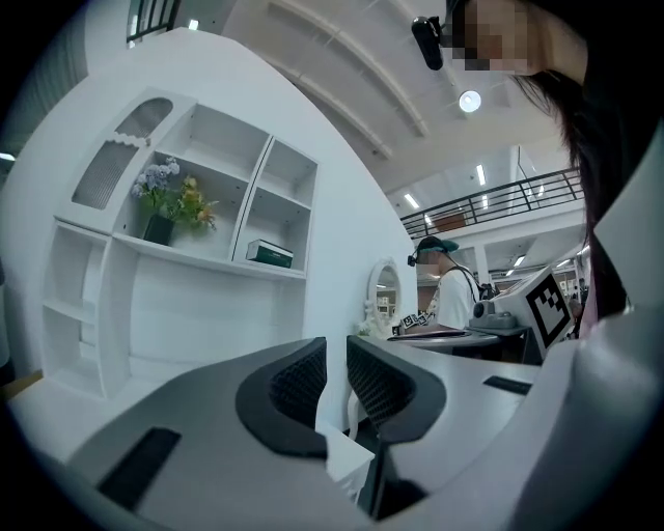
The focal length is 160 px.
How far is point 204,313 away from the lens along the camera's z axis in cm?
55.4

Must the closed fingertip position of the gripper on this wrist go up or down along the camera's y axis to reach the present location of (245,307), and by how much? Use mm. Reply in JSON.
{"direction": "down", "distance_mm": 160}

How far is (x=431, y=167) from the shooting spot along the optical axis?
4065mm

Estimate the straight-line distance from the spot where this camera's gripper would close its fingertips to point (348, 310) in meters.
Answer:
1.03

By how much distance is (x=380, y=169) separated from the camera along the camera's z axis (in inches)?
194.58

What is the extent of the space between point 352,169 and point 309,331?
1.51 m

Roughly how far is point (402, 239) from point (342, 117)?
4300mm

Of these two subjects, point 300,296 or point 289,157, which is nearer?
point 300,296

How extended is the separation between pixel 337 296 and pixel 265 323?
1.645 ft

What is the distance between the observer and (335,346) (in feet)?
3.20

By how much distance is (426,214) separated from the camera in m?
3.99

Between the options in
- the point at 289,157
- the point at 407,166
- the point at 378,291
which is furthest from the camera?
the point at 407,166

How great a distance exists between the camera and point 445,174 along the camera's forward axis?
403.4 cm

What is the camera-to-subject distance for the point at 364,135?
411.7 cm

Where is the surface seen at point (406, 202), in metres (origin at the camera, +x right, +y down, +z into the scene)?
(2.514, -2.106, 4.965)

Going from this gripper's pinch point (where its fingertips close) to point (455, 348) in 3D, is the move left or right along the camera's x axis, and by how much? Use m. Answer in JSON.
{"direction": "right", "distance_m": 0.101}

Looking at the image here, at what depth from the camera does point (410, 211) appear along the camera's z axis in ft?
16.50

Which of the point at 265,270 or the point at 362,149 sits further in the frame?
the point at 362,149

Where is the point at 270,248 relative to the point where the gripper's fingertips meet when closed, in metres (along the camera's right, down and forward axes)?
(-0.242, -0.108, 0.443)

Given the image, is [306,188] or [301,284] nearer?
[301,284]

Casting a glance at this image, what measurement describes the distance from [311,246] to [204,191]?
0.53m

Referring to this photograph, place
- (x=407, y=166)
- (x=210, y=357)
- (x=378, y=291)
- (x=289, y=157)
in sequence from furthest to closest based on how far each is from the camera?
(x=407, y=166) → (x=378, y=291) → (x=289, y=157) → (x=210, y=357)

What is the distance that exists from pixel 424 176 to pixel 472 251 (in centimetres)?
276.9

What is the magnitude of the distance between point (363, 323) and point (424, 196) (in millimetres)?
5254

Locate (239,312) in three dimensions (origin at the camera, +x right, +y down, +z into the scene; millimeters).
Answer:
(-446, 234, 656)

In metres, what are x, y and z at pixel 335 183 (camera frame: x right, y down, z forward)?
(0.016, -0.673, 1.228)

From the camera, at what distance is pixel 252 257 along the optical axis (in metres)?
0.52
